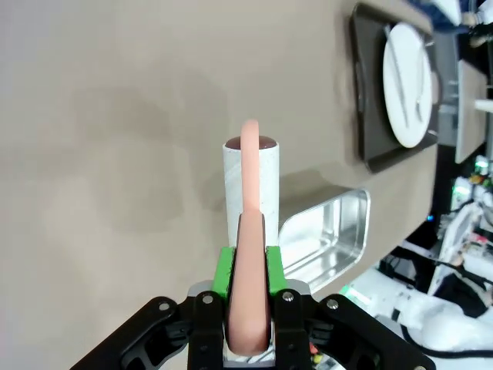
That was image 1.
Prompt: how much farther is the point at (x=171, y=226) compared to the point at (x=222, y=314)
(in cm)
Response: My estimate is 18.9 cm.

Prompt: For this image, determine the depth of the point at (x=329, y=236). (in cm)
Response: The camera is 44.4 cm from the point at (x=329, y=236).

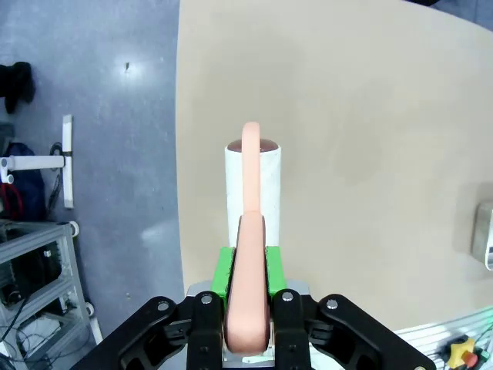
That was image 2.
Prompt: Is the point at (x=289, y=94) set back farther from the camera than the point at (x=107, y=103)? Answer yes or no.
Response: No

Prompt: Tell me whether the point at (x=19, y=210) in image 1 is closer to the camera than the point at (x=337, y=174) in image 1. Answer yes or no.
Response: Yes

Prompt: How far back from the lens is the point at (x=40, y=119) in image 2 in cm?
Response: The point at (x=40, y=119) in image 2 sits about 124.0 cm away.

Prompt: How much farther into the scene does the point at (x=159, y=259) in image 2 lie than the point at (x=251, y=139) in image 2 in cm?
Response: By about 110.2 cm.

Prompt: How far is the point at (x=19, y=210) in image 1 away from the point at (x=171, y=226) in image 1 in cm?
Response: They're about 15.8 cm apart.

